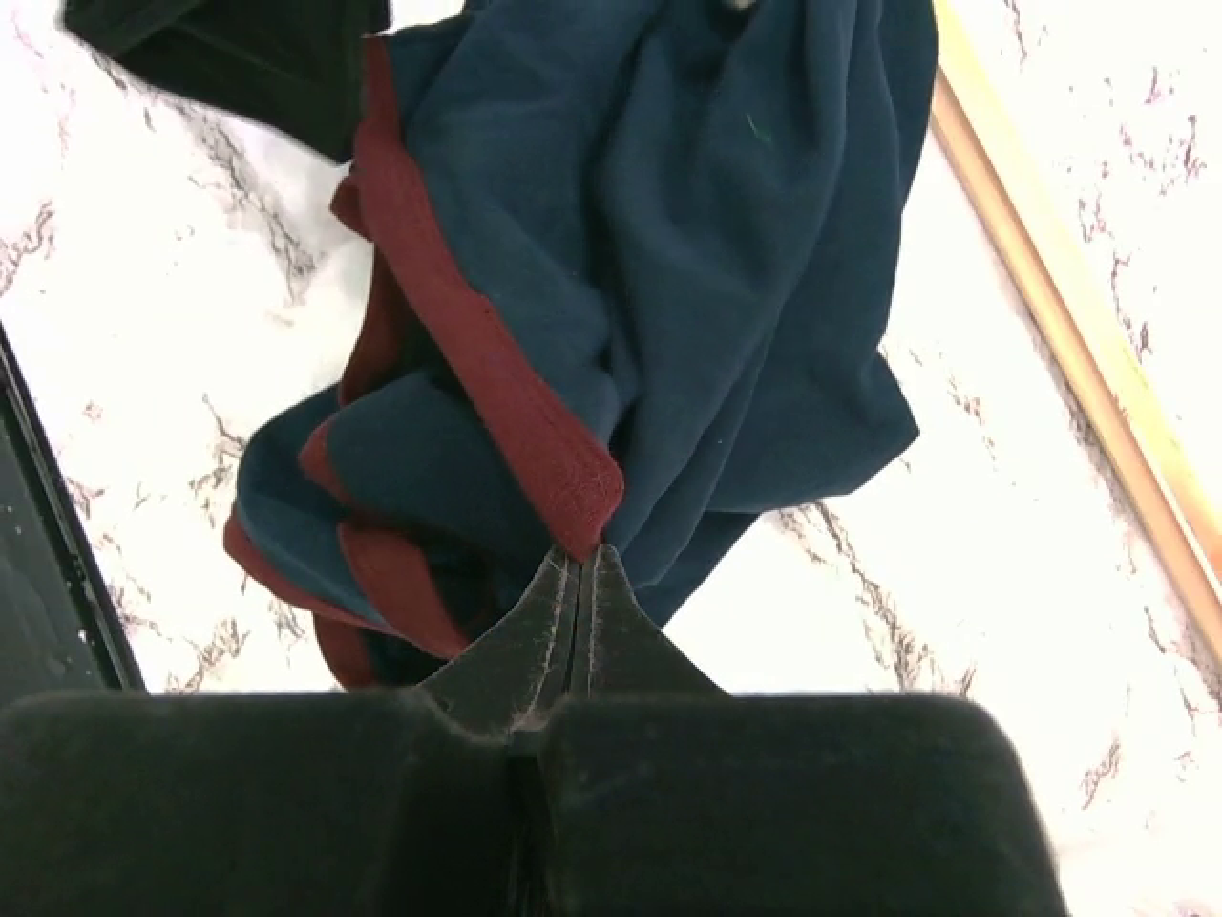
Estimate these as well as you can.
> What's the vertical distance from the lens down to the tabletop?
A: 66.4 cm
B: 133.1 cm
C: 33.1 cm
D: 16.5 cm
C
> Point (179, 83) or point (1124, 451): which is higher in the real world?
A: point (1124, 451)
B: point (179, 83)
B
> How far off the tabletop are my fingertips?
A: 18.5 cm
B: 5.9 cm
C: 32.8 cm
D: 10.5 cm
A
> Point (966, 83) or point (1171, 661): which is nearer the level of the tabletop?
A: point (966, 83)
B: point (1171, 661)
B
